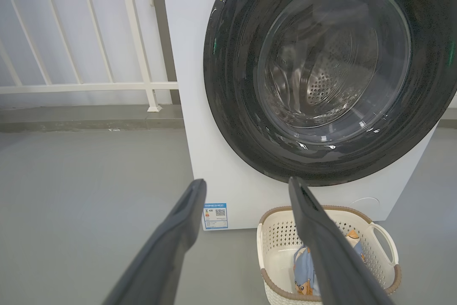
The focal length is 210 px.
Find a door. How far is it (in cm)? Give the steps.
Pixel: (237, 127)
Opposite edges: (206, 93), (455, 93)
Apparent size = 455 − 206 = 249 px
Real size ≈ 47.0 cm
Depth = focal length × real size ÷ apparent size = 210 × 47.0 ÷ 249 = 39.6 cm
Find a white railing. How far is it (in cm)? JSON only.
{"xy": [80, 86], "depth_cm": 107.8}
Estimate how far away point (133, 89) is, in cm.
112.2
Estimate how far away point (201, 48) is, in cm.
35.2
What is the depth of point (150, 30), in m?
0.991
